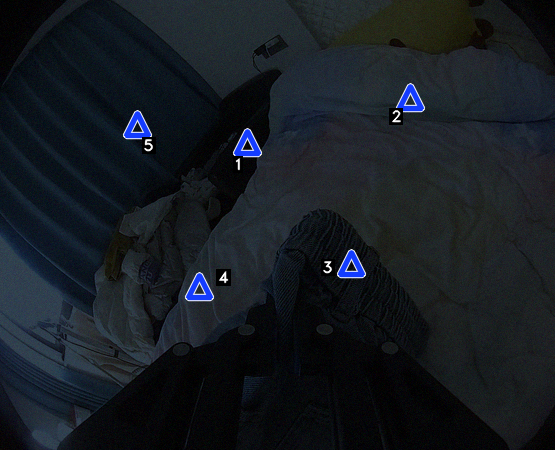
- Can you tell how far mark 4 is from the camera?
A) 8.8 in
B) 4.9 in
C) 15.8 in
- C
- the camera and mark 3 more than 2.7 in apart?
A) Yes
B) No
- A
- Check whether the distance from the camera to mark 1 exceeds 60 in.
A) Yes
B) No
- B
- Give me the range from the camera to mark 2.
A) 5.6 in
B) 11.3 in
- B
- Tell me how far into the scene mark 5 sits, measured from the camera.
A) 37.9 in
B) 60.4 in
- A
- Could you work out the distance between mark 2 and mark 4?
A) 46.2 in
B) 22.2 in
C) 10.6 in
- B
